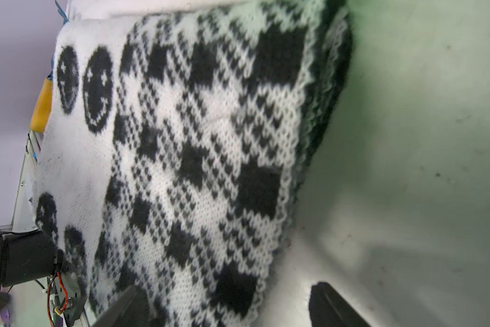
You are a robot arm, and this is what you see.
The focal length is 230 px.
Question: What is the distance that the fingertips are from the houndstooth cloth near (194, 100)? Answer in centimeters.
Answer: 9.2 cm

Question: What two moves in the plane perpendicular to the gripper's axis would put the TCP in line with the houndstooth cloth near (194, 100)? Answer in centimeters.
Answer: left: 1.9 cm, up: 6.0 cm

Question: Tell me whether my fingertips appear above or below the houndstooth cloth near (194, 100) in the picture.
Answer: below

